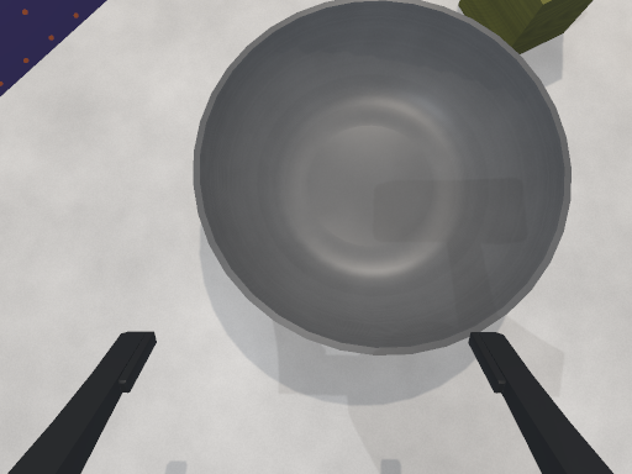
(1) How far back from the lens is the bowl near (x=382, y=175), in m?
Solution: It's roughly 0.200 m from the lens.
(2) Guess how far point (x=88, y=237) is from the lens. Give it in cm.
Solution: I'd say 20.0 cm.
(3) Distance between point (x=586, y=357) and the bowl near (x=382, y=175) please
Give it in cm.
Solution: Around 13.8 cm, point to point.
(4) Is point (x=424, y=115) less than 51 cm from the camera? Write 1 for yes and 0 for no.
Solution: 1
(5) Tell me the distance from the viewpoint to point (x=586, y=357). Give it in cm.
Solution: Around 18.6 cm.
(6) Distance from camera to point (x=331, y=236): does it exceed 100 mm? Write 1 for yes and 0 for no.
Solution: 1
